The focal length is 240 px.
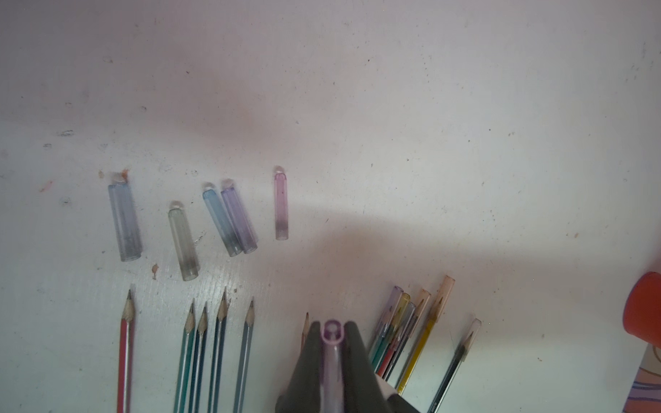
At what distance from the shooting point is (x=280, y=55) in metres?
0.17

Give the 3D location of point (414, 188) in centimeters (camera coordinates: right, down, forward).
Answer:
(7.8, -1.6, 22.3)

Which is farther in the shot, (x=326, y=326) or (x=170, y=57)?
(x=170, y=57)

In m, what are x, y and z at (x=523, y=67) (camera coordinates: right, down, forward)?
(0.194, -0.131, 0.238)

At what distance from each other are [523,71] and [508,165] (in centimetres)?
8.8

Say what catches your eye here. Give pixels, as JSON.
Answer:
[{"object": "lavender cover", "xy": [332, 358]}, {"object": "red cup", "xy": [650, 313]}]

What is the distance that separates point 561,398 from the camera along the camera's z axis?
14.92 inches

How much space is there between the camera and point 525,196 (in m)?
0.27

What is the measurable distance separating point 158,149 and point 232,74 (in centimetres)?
6.7

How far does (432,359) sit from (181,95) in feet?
1.09

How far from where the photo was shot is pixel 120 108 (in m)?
0.15

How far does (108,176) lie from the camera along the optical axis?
15.2 cm

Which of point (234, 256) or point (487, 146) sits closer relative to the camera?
point (234, 256)

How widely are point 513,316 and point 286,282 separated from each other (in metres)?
0.29

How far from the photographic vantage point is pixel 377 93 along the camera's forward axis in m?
0.20

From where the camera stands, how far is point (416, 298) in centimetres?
24.9

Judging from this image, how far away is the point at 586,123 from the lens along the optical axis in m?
0.28

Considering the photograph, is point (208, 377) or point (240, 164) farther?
point (208, 377)
